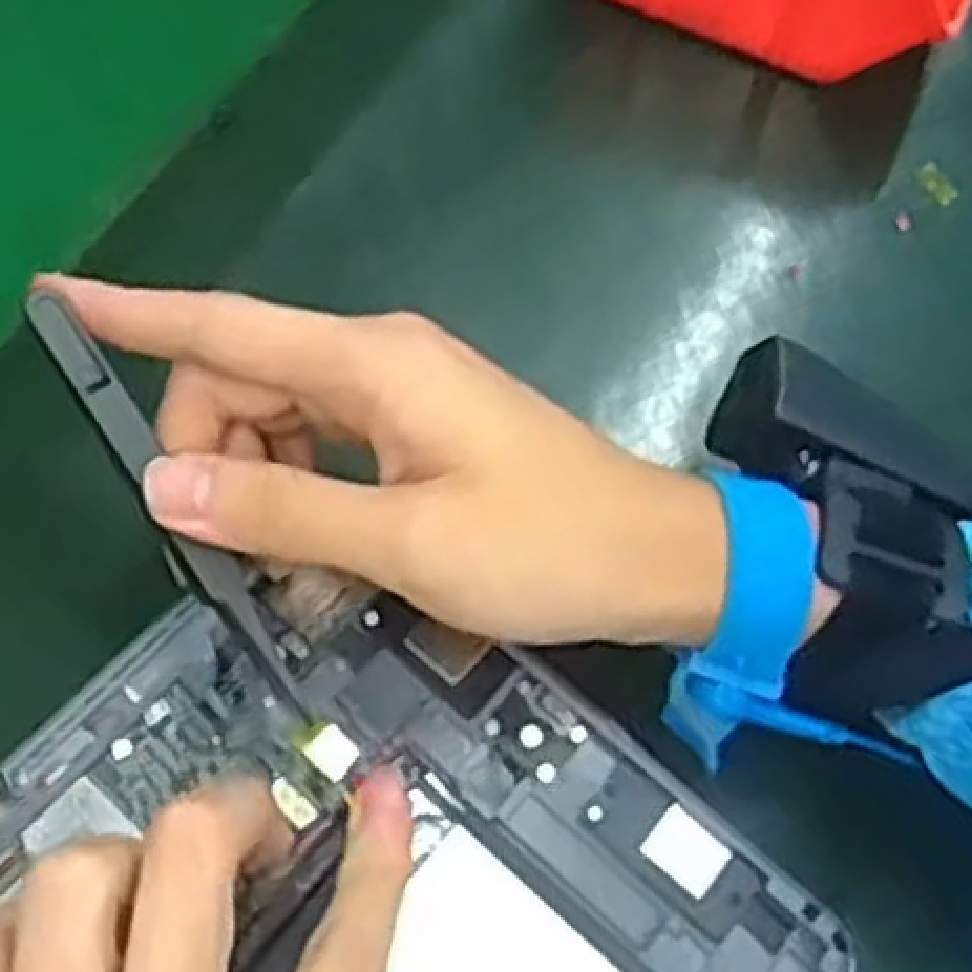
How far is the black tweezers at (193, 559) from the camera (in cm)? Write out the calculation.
Edges: (31, 292), (316, 727)
True size parallel to the image plane ≈ 11.6 cm
Apparent size = √((316 − 31)² + (727 − 292)²) = 520 px
Focal length ≈ 1370 px
Depth = focal length × true size / apparent size = 1370 × 11.6 / 520 = 30.6 cm
